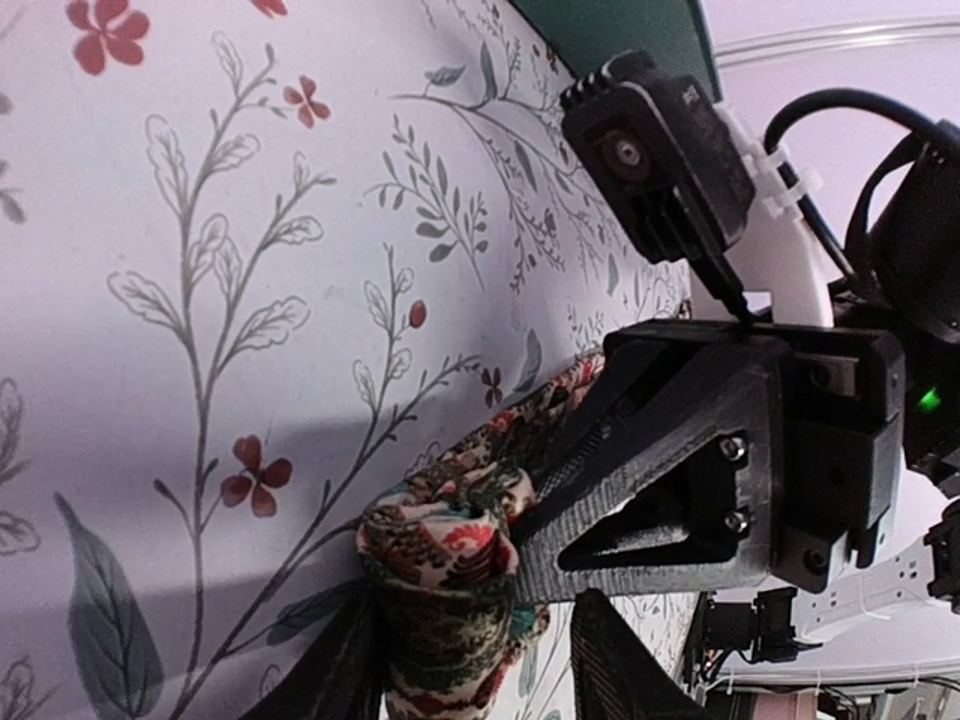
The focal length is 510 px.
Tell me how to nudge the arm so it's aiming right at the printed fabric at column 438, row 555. Left: 0.7 cm and up: 2.0 cm.
